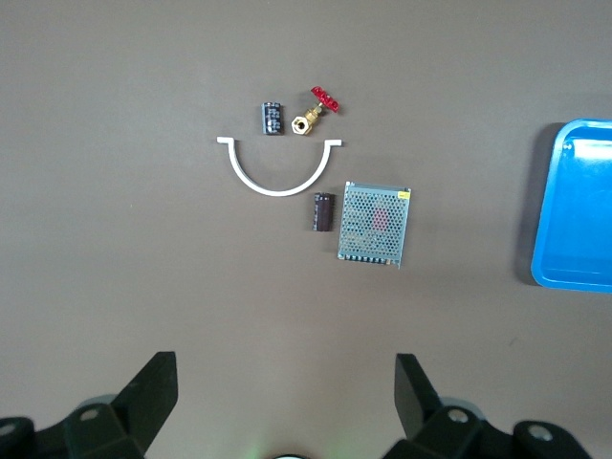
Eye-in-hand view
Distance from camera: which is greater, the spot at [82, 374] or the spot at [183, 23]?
The spot at [82, 374]
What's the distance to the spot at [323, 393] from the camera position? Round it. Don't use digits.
Sixty-eight centimetres
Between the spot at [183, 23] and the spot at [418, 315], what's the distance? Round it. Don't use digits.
Sixty-two centimetres
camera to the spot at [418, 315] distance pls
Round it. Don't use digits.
Sixty-five centimetres
